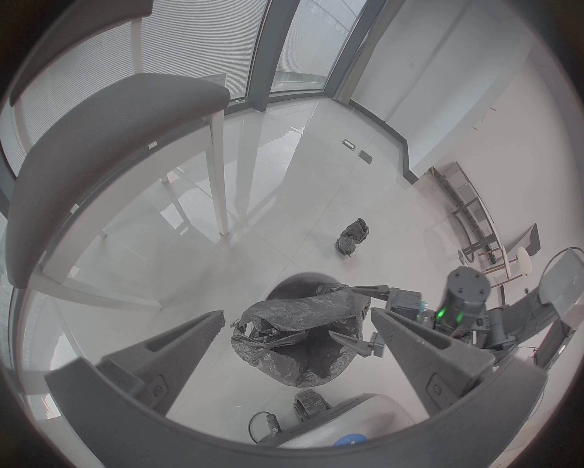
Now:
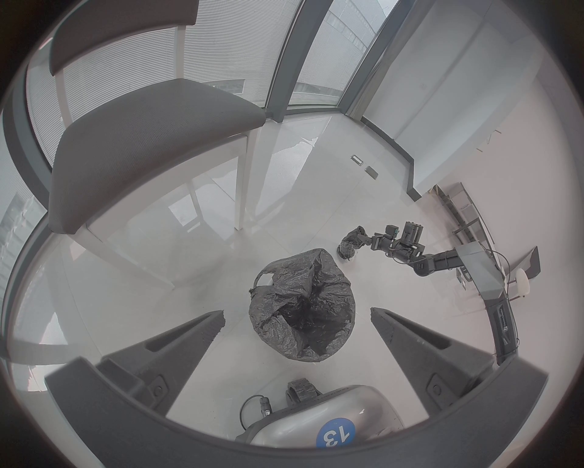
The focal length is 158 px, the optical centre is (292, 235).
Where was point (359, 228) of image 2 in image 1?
[359, 220]
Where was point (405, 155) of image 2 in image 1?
[398, 137]
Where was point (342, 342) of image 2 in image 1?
[348, 360]
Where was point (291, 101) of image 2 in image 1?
[273, 89]
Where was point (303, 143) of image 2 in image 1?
[289, 131]
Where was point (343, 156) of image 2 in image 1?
[334, 142]
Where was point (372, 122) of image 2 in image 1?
[361, 105]
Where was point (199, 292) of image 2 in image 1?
[189, 310]
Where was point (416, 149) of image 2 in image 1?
[409, 130]
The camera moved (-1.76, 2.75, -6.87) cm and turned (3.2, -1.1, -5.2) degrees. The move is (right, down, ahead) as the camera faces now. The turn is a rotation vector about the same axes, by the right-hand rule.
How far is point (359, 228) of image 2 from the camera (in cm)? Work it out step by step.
In image 1: (359, 220)
Lens distortion: small
Without the rotation = (359, 220) rotated by (-3.2, 1.1, 5.2) degrees = (363, 235)
Disparity in y = 235 - 228 = 7 px, too small to triangulate
Estimated depth ~ 58.6 cm
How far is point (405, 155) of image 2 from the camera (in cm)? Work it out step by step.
In image 1: (398, 137)
Lens distortion: too large to triangulate
Estimated depth ~ 201.1 cm
